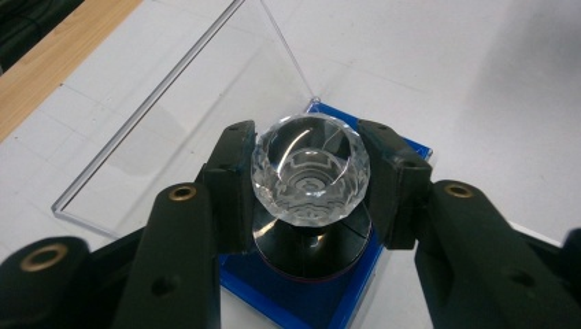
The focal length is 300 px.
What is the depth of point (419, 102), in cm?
21.7
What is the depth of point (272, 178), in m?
0.089
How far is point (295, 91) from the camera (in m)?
0.234
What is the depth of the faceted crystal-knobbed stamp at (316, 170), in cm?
9.2
